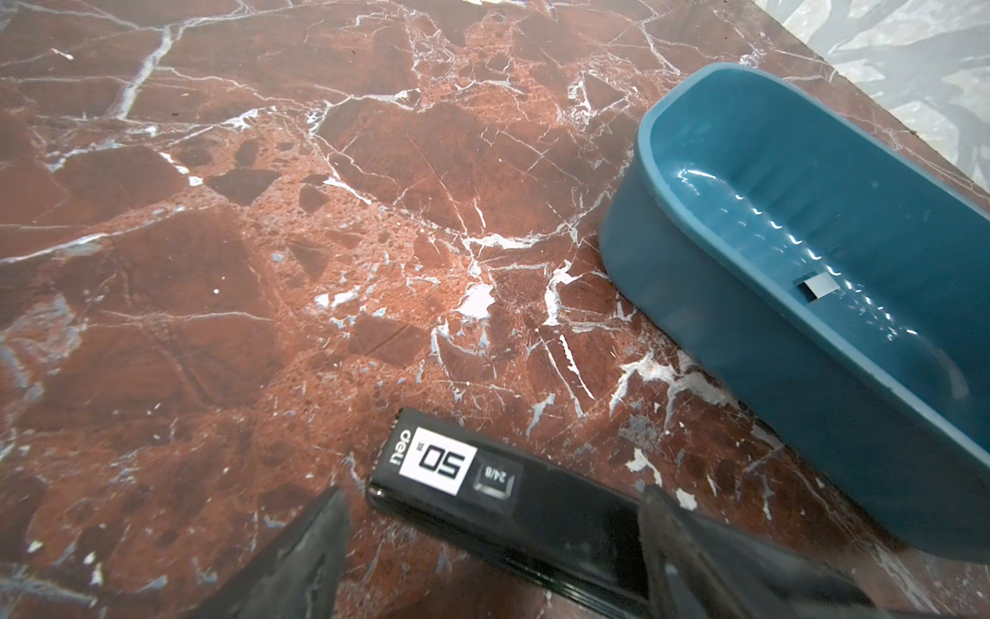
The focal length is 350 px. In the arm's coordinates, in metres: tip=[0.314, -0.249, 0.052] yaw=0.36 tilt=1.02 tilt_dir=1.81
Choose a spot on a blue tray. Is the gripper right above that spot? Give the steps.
Blue tray: at (669, 257)
Going straight down, the gripper lands at: (485, 510)
Error right in the picture ≈ 0.077 m
Error up in the picture ≈ 0.088 m
Picture right, in the arm's axes = (cos(yaw), sin(yaw)) = (cos(0.36), sin(0.36)) = (0.936, 0.352)
Picture up, in the arm's axes = (-sin(yaw), cos(yaw)) = (-0.352, 0.936)
Move = error right * picture right + error up * picture up = 0.077 * (0.936, 0.352) + 0.088 * (-0.352, 0.936) = (0.041, 0.109) m
Target = tip + move = (0.314, -0.249) + (0.041, 0.109) = (0.355, -0.140) m
Length of the move = sqrt(0.041^2 + 0.109^2) = 0.116 m
Lined up (within 0.02 m)? 0.116 >= 0.02, so no
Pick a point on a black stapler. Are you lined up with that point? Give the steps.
Black stapler: at (535, 515)
Going straight down, the gripper lands at: (485, 510)
Error right in the picture ≈ 0.015 m
Error up in the picture ≈ -0.001 m
Picture right, in the arm's axes = (cos(yaw), sin(yaw)) = (cos(0.36), sin(0.36)) = (0.936, 0.352)
Picture up, in the arm's axes = (-sin(yaw), cos(yaw)) = (-0.352, 0.936)
Move = error right * picture right + error up * picture up = 0.015 * (0.936, 0.352) + (-0.001) * (-0.352, 0.936) = (0.014, 0.004) m
Target = tip + move = (0.314, -0.249) + (0.014, 0.004) = (0.328, -0.245) m
Length of the move = sqrt(0.014^2 + 0.004^2) = 0.015 m
Lined up (within 0.02 m)? 0.015 < 0.02, so yes
